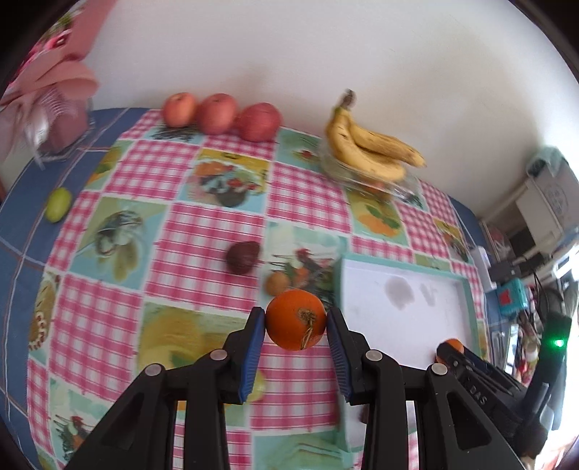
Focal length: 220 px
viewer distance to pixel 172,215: 24.1 cm.
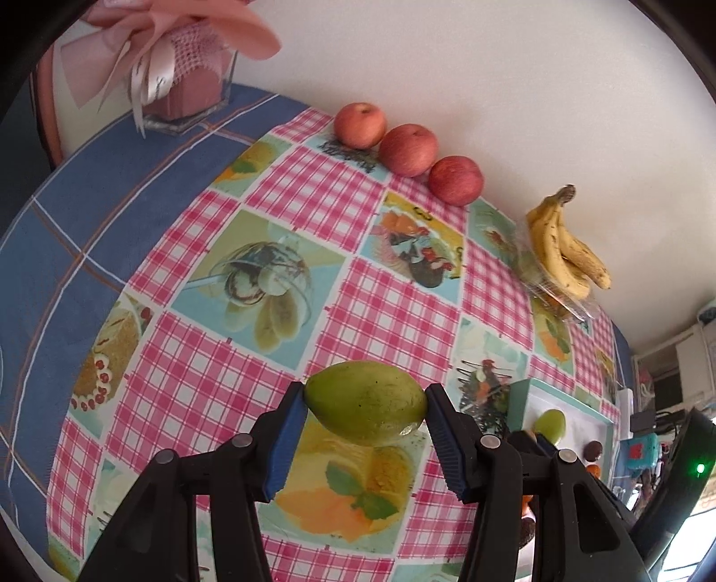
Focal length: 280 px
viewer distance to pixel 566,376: 31.2 cm.
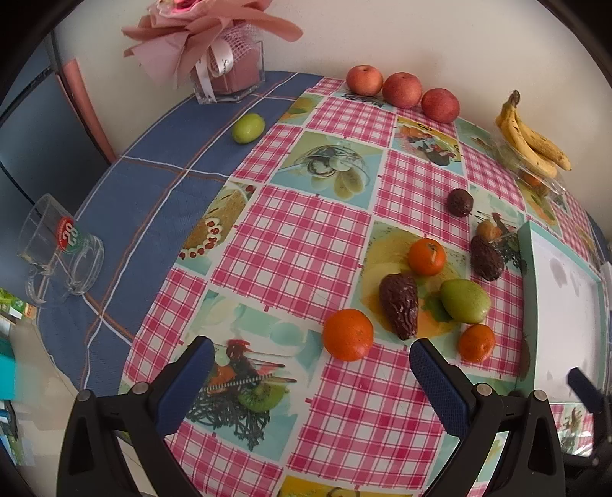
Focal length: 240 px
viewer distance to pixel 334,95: 34.4 cm.
